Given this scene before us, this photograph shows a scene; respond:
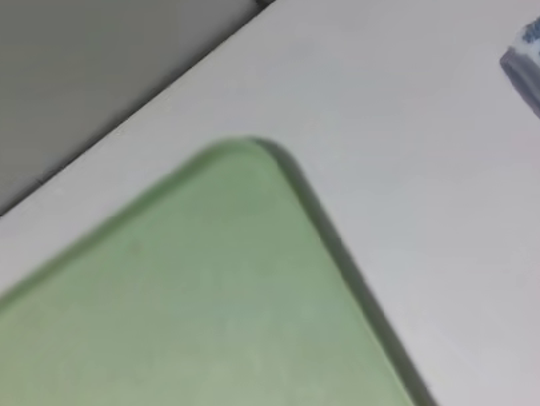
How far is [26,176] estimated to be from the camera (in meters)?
0.495

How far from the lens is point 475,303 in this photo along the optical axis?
1.283 feet

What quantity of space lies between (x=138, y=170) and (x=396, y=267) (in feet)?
0.553

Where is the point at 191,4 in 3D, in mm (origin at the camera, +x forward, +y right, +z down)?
(434, -42, -106)

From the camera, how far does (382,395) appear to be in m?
0.403

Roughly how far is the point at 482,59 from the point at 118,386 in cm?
26.8

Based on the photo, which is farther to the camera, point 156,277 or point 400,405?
point 156,277

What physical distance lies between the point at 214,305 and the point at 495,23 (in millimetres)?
208

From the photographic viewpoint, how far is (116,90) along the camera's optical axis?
1.529 ft

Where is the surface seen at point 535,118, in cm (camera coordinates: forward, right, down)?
(39.1, 12.6, -4.0)

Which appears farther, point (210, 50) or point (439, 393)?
point (210, 50)

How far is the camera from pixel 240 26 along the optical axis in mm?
471

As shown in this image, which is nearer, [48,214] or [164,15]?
[164,15]

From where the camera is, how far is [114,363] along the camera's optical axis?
471 millimetres

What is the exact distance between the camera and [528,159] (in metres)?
0.389

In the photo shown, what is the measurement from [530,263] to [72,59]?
0.251 metres

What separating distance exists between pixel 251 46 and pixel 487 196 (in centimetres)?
15.9

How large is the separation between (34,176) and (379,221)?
0.719 ft

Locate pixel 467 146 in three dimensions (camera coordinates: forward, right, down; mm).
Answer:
(402, 97, -28)

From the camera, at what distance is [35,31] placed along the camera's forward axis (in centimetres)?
39.2

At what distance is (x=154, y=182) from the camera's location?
1.563 ft
